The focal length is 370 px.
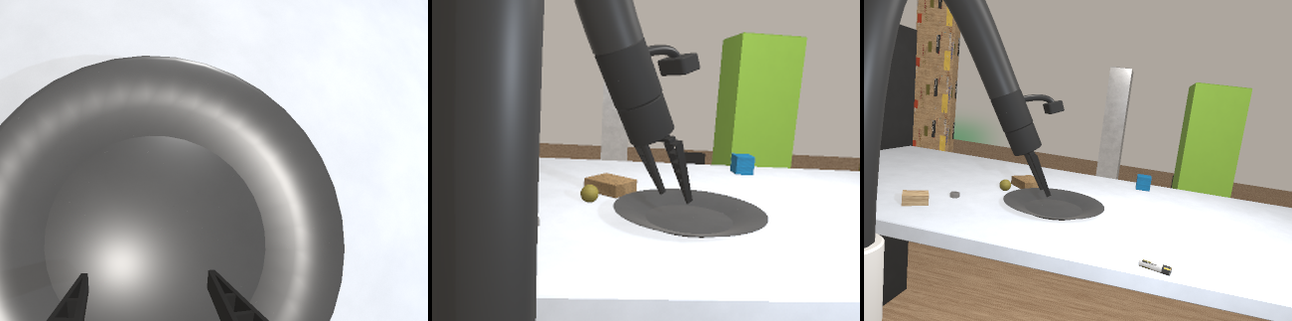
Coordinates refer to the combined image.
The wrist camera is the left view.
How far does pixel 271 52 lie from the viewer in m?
0.274

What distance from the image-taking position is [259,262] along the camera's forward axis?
0.719ft

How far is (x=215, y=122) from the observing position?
23.2 cm

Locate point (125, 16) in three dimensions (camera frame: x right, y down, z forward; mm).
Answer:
(-63, -107, 251)

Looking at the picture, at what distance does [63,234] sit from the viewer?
0.193m

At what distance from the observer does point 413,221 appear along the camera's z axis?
265 millimetres

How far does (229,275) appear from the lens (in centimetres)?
21.2

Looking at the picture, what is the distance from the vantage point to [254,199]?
230mm

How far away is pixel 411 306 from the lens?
9.62 inches

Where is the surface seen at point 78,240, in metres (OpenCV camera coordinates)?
(-0.076, 0.046, 0.194)

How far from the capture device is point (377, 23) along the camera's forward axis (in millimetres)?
322
